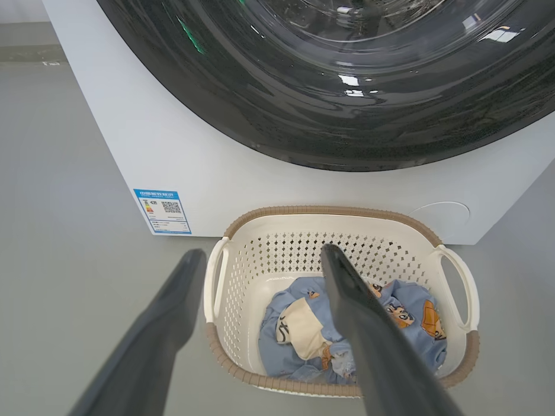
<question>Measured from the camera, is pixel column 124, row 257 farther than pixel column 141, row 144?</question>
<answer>Yes</answer>
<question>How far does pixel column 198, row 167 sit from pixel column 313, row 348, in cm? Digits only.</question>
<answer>25.8</answer>
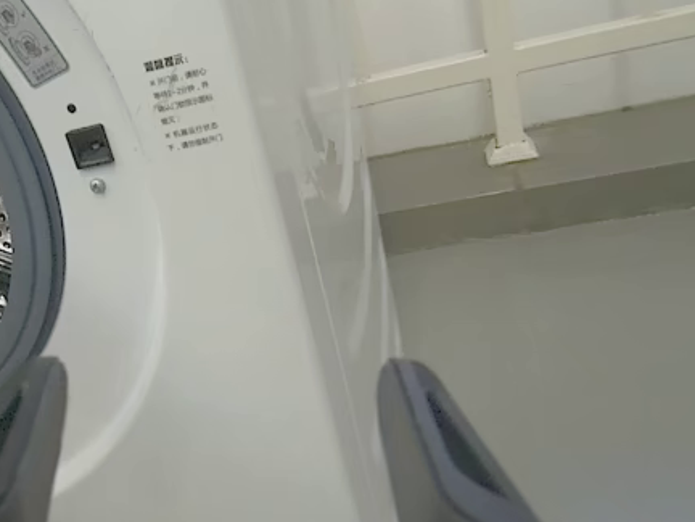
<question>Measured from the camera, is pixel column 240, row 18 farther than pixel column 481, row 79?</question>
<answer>No</answer>
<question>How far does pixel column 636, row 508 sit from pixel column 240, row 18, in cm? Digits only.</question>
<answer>53.5</answer>
